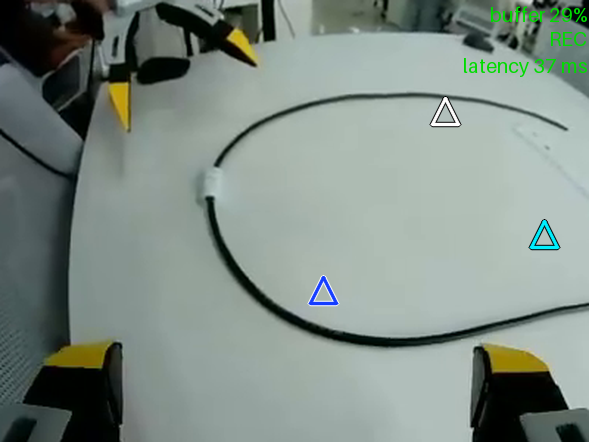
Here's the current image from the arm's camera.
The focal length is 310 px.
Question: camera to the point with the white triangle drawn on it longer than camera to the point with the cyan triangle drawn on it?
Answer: yes

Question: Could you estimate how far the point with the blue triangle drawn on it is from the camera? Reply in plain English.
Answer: Its depth is about 21.5 centimeters.

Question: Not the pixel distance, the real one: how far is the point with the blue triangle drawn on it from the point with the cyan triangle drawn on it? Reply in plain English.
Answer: The distance is about 23.9 centimeters.

